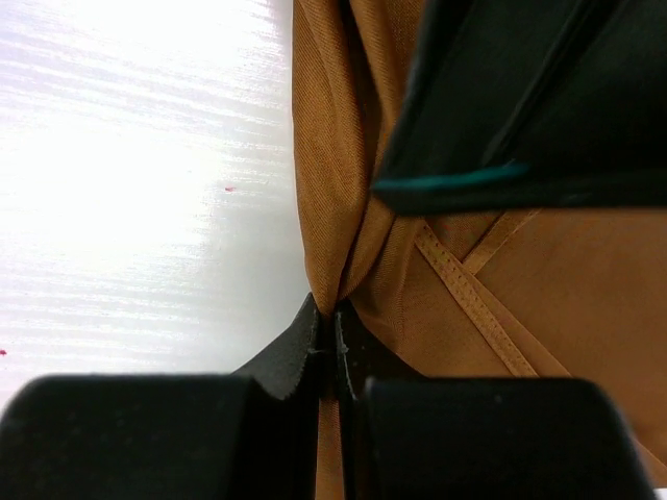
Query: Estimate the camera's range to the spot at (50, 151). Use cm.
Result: Approx. 13cm.
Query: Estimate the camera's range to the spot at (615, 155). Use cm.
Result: Approx. 7cm.
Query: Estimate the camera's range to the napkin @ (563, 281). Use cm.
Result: Approx. 17cm.
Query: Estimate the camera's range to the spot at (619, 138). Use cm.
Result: Approx. 7cm.
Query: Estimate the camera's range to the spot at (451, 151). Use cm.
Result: Approx. 8cm.
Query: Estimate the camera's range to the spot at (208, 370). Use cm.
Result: Approx. 15cm.
